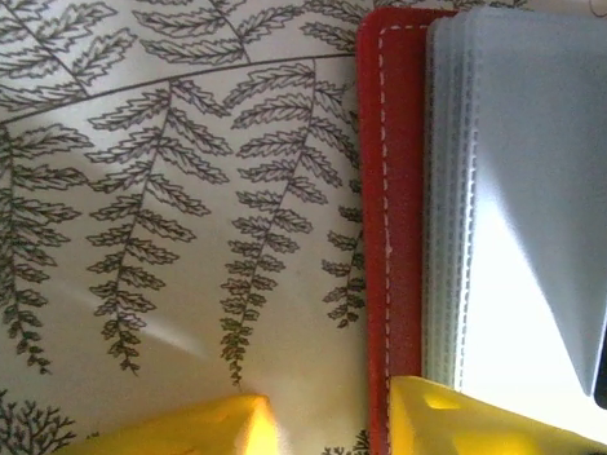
tool tip to the small red book-like card holder at (393, 32) - 2.7 inches
